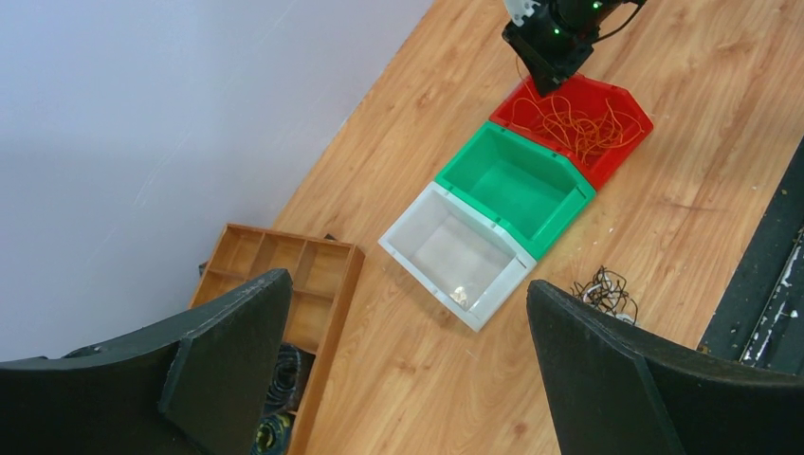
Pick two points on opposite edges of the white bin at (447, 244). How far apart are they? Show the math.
Real size ≈ 18.4 cm
Edge pixels: (408, 208), (507, 296)
Size in pixels = √((507 - 408)² + (296 - 208)²) = 132 px
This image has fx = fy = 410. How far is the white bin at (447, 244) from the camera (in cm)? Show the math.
Distance from the camera = focal length · real size / size in pixels = 410 · 18.4 / 132 = 57.2 cm
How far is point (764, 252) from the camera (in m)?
0.455
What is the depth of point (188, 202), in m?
0.685
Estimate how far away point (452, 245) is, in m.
0.623
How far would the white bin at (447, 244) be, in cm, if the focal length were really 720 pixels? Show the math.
Distance from the camera = focal length · real size / size in pixels = 720 · 18.4 / 132 = 100.4 cm
